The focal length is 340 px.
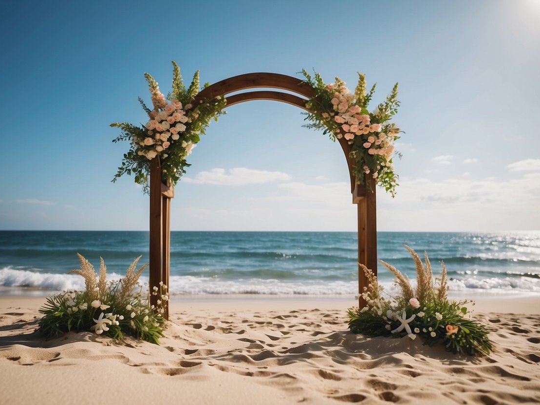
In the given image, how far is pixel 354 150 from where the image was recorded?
419 centimetres

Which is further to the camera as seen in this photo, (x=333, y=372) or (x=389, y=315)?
(x=389, y=315)

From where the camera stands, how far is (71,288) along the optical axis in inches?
377

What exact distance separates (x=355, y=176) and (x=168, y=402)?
321 centimetres

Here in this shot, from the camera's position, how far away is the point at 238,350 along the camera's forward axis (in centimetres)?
328

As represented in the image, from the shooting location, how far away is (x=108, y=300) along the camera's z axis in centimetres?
339

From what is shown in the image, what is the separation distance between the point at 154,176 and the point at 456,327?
3577mm

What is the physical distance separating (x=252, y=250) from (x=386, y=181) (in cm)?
1858

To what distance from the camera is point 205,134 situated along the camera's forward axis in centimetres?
437

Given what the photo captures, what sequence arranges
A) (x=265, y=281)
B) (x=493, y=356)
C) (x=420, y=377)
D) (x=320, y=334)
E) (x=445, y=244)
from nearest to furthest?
(x=420, y=377) → (x=493, y=356) → (x=320, y=334) → (x=265, y=281) → (x=445, y=244)

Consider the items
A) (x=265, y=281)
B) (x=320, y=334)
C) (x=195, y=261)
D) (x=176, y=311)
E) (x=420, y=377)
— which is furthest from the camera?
(x=195, y=261)

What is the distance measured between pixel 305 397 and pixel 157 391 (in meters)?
0.85

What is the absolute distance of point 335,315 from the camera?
17.6 ft

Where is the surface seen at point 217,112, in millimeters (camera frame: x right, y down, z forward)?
(-670, -1148, 4338)

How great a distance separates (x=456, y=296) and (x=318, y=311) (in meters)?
4.68

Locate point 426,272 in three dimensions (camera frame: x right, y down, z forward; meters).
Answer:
(1.60, 0.71, 3.56)

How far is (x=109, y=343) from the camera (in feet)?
9.67

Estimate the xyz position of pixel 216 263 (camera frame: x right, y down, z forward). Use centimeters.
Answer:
(-272, 306, 1731)

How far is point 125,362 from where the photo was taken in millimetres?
2482

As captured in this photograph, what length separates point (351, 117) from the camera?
4121 mm

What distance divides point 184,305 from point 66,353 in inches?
172

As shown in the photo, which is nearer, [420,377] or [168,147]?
[420,377]

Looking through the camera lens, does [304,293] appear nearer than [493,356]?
No
